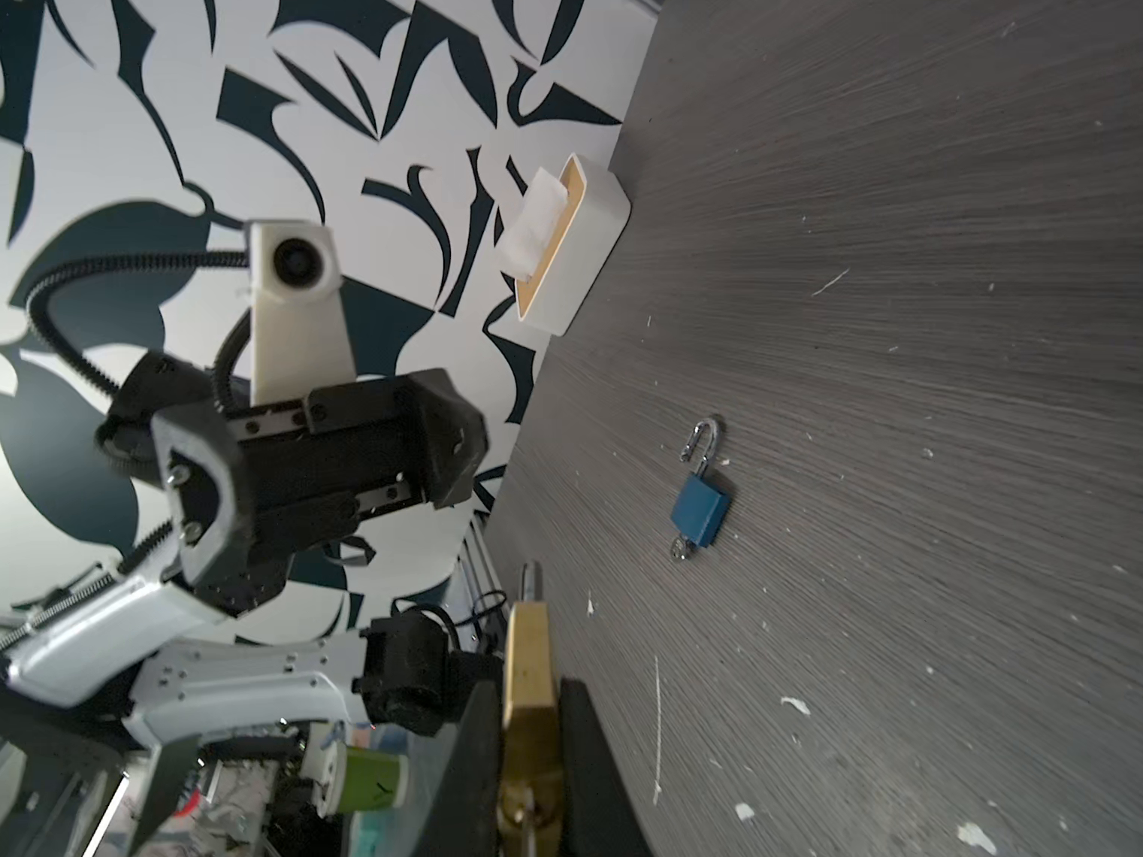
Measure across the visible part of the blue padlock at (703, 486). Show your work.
Real size ≈ 8.6 cm
Endpoints: (695, 549), (713, 417)
Size in the image = sqrt((713 - 695)^2 + (549 - 417)^2) = 133 px
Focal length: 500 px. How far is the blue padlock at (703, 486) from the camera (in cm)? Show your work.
Depth = focal length * real size / size in the image = 500 * 8.6 / 133 = 32.3 cm
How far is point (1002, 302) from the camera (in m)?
0.211
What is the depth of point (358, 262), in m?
0.678
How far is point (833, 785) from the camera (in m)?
0.220
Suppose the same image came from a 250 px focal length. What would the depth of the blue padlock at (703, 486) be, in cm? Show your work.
Depth = focal length * real size / size in the image = 250 * 8.6 / 133 = 16.2 cm
